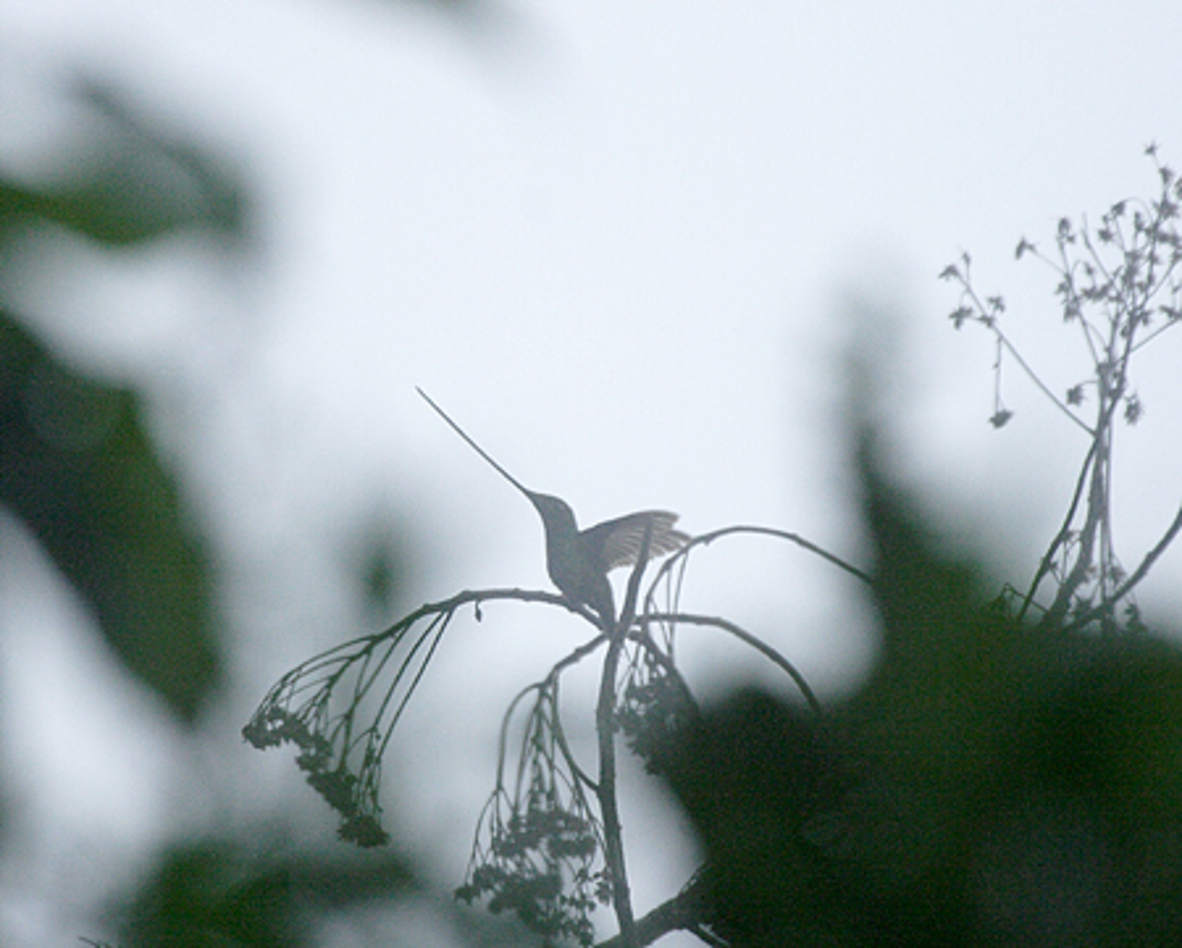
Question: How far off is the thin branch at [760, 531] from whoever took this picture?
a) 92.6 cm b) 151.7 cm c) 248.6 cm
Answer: a)

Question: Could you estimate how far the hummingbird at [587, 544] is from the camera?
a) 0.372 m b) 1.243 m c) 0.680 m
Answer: b)

